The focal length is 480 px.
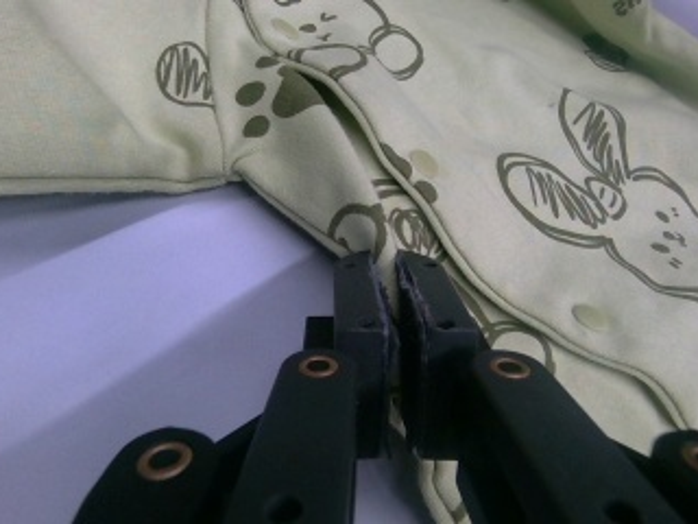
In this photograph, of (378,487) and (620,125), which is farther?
(620,125)

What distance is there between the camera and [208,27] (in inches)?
5.51

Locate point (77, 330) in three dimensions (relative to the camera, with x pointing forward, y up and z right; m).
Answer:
(0.099, -0.015, -0.058)

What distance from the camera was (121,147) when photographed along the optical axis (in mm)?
112

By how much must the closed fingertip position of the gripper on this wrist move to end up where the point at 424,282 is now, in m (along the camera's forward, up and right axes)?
(-0.027, 0.004, 0.006)

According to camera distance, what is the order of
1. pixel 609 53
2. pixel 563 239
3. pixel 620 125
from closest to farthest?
1. pixel 563 239
2. pixel 620 125
3. pixel 609 53

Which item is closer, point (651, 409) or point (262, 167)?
point (651, 409)

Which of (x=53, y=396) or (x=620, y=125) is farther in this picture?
(x=620, y=125)

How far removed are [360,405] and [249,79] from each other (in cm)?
9.9

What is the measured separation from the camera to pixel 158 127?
121 millimetres

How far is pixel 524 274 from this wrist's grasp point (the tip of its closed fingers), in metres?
0.04

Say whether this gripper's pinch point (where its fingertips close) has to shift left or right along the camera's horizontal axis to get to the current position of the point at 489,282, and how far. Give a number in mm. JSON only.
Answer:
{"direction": "right", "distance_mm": 28}

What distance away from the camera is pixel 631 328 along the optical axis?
0.422ft

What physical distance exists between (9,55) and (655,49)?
0.24 m

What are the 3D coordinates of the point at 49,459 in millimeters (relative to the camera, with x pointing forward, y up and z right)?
(88, -37, -57)

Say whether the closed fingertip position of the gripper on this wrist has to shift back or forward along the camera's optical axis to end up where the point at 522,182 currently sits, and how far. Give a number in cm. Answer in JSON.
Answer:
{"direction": "forward", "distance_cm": 4.0}

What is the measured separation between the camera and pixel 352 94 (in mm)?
131

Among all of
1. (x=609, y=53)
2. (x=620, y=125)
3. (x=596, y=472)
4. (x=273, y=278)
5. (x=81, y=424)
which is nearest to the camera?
(x=596, y=472)

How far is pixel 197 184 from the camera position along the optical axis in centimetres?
12.1

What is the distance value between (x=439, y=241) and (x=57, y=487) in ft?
0.32

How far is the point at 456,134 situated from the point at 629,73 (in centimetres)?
11.5

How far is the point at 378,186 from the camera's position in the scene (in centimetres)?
11.8

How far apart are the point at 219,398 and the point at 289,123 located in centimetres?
7.2

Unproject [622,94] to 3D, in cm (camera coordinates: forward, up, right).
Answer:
(19.9, 7.0, 11.5)

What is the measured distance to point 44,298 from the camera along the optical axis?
10.0 cm

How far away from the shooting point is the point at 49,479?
0.284 feet

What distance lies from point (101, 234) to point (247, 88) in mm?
56
